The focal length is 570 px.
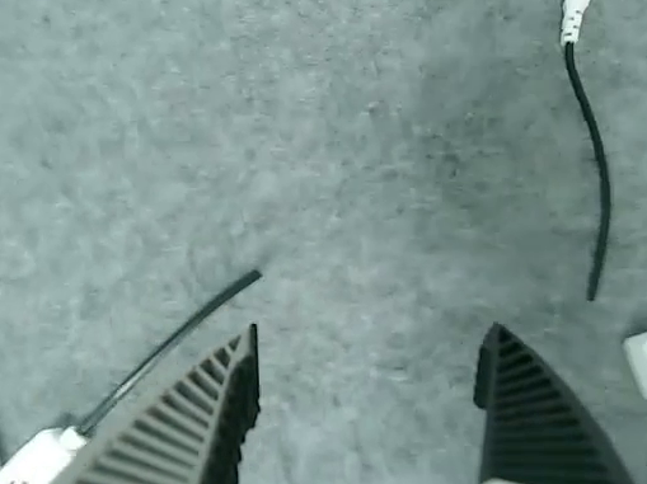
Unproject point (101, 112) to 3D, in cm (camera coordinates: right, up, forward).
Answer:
(-11.5, 6.7, 29.6)

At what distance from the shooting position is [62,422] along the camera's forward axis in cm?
29.1

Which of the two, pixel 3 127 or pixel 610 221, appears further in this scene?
pixel 3 127

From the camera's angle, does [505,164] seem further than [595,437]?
Yes

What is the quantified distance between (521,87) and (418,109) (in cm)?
4.7

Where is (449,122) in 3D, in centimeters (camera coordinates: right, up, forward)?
(5.9, 5.6, 27.1)

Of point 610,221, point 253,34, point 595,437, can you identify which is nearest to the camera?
point 595,437

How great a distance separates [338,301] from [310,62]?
11.7 cm

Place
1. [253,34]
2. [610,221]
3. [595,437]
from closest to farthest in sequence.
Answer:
[595,437]
[610,221]
[253,34]

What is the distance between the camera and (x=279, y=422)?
0.907 ft

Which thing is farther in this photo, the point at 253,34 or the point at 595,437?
the point at 253,34

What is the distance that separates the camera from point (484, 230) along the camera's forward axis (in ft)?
0.88

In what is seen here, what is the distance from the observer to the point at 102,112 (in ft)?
0.97

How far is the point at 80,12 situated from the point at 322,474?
264mm

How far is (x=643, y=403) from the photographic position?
0.26 metres

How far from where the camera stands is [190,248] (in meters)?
0.29

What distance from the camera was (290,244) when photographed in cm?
27.9

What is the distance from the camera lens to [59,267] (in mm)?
296

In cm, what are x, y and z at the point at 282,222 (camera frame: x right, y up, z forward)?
(-2.0, 0.9, 28.0)

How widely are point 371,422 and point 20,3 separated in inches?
11.14

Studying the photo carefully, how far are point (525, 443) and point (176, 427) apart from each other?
0.06 m

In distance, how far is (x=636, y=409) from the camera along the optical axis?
256 millimetres

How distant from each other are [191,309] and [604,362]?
194mm
